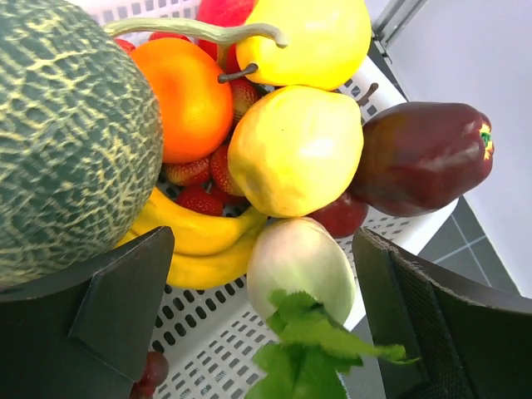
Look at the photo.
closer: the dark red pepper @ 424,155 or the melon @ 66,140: melon
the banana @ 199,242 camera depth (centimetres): 20
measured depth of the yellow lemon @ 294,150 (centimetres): 17
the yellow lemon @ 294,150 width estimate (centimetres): 7
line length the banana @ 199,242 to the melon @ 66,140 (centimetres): 11
